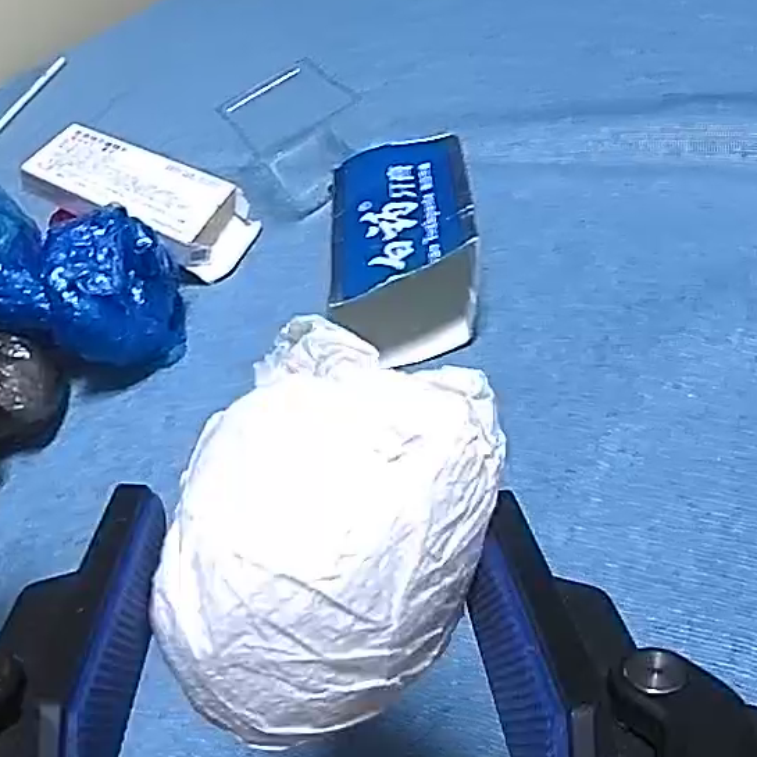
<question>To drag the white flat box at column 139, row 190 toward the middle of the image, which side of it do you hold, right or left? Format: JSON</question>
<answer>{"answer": "right"}</answer>
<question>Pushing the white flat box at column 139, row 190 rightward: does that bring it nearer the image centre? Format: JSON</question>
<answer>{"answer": "yes"}</answer>
